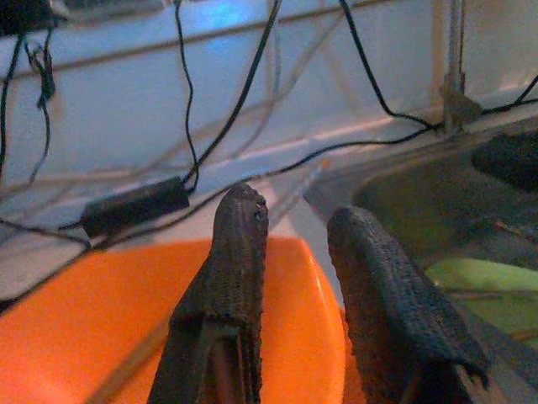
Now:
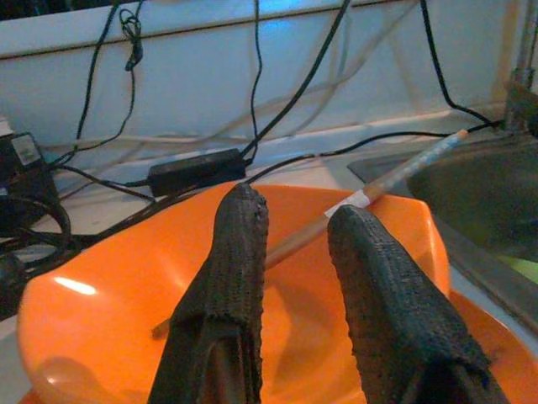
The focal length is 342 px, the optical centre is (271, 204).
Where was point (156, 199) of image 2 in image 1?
[91, 243]
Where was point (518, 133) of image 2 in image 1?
[458, 135]
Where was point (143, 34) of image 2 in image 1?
[55, 65]
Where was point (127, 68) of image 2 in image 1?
[39, 104]
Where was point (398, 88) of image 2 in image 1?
[337, 99]
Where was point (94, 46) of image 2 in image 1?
[3, 83]
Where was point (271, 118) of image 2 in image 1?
[210, 141]
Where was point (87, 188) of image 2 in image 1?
[12, 238]
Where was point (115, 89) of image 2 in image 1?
[34, 127]
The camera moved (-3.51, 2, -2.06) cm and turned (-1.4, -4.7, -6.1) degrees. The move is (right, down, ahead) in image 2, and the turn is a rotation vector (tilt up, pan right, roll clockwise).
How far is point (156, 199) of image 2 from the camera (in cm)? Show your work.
Same point in image 1: (91, 243)
Lens distortion: small
With the camera's turn undone = (91, 243) rotated by (1.4, 4.7, 6.1) degrees = (123, 216)
Disparity in x = 123 - 156 = -33 px
Pixels from centre = 123 - 271 = -148 px
Depth = (focal length * move right - pixels from centre * move ahead) / disparity = (342 * (-3.51) - (-148) * (-2.06)) / (-33) = (-1200.42 - 304.88) / (-33) = -1505.3 / (-33) = 45.6 cm
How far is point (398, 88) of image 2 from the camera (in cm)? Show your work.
Same point in image 1: (337, 99)
Lens distortion: small
With the camera's turn undone = (337, 99) rotated by (1.4, 4.7, 6.1) degrees = (379, 97)
Disparity in x = 379 - 398 = -19 px
Pixels from centre = 379 - 271 = 108 px
Depth = (focal length * move right - pixels from centre * move ahead) / disparity = (342 * (-3.51) - 108 * (-2.06)) / (-19) = (-1200.42 - (-222.48)) / (-19) = -977.94 / (-19) = 51.5 cm
